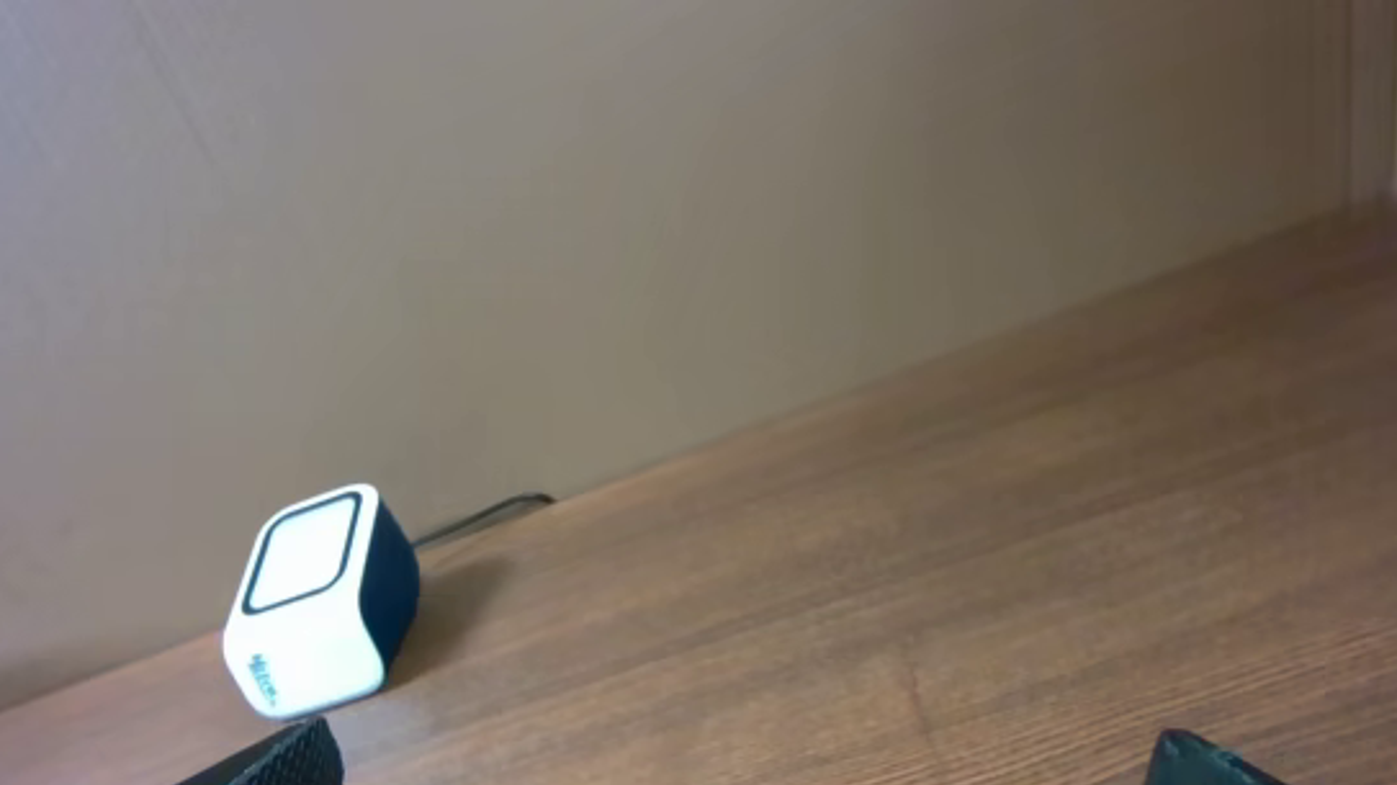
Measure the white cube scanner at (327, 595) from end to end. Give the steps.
Actual span ≈ 14.6 cm
Opposite edges: (285, 717), (367, 484)
Apparent span = √((367 - 285)² + (717 - 484)²) = 247 px
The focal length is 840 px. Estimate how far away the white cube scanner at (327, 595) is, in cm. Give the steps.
Distance from the camera = focal length × actual span / apparent span = 840 × 14.6 / 247 = 49.7 cm
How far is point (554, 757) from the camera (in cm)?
38.4
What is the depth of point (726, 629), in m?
0.424
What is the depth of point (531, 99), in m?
0.518
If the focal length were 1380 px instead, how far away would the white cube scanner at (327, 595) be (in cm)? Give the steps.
Distance from the camera = focal length × actual span / apparent span = 1380 × 14.6 / 247 = 81.6 cm
